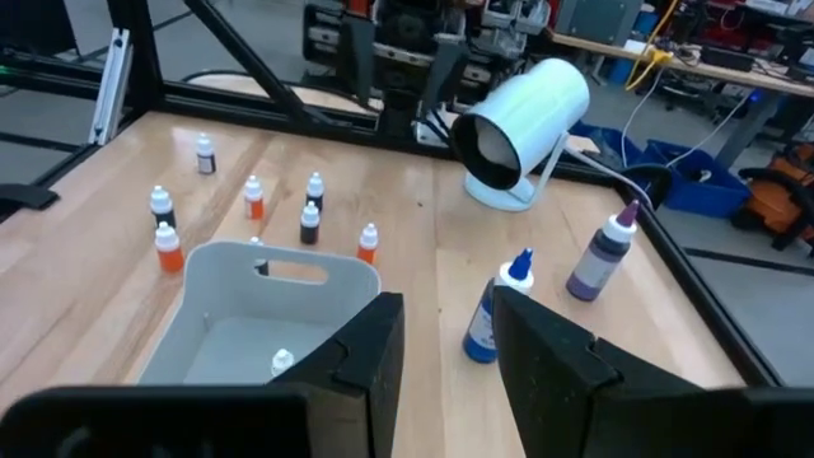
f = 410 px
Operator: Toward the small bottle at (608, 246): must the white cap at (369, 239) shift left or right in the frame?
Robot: Right.
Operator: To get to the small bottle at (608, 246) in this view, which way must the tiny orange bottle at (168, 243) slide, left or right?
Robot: Right.
